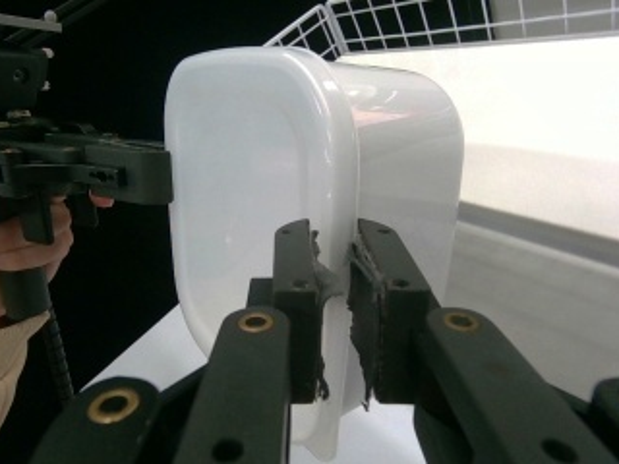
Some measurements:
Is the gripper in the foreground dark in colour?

Yes, it's black.

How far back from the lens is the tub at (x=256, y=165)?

14.8 cm

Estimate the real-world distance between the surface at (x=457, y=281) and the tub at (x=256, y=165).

31.0 cm

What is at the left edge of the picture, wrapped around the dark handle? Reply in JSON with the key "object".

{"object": "a person's hand"}

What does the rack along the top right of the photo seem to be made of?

It seems to be made of white-coated metal wire.

